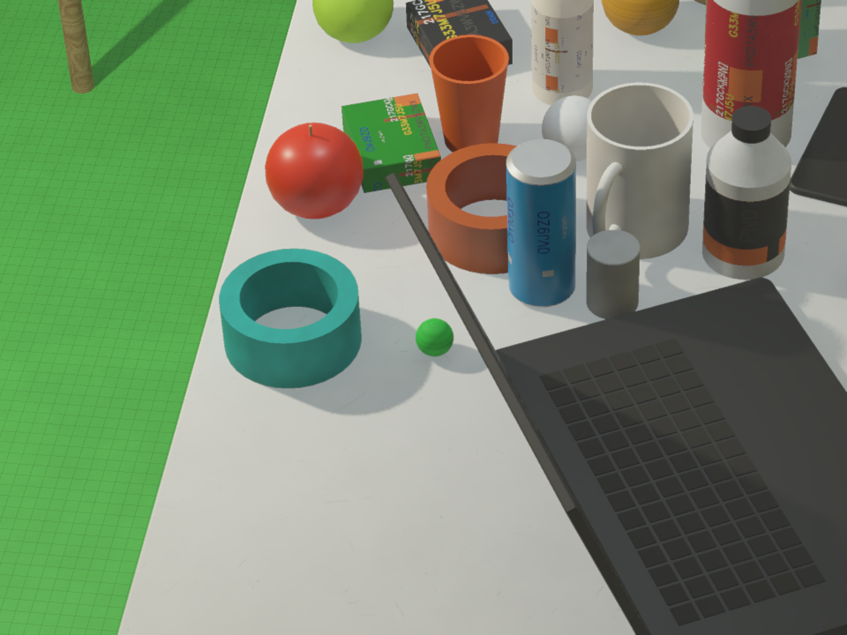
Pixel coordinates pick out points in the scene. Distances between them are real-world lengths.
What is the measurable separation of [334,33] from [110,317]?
2.525ft

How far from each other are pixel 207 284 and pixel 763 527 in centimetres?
125.0

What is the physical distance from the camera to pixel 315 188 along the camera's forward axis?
211.7 cm

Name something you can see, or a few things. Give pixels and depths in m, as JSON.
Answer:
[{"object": "ball", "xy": [434, 337], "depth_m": 2.023}, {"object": "cylinder", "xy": [612, 273], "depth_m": 2.032}]

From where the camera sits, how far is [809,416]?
1965mm

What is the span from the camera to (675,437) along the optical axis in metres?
1.954

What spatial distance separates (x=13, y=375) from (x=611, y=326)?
1065 millimetres

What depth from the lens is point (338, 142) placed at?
6.984ft

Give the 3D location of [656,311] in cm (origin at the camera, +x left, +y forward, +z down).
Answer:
(-18.1, 205.4, -0.4)

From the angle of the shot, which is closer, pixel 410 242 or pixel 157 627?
pixel 157 627

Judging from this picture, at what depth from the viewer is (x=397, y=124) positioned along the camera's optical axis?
2209 millimetres

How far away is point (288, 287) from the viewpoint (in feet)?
6.809

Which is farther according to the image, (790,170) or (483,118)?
(483,118)

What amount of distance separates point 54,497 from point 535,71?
2.701 ft

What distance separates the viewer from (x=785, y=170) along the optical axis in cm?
203.9

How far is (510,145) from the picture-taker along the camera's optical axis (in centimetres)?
215.1

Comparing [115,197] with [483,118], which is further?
[115,197]

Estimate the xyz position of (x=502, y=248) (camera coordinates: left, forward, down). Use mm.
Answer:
(-62, 2091, -55)
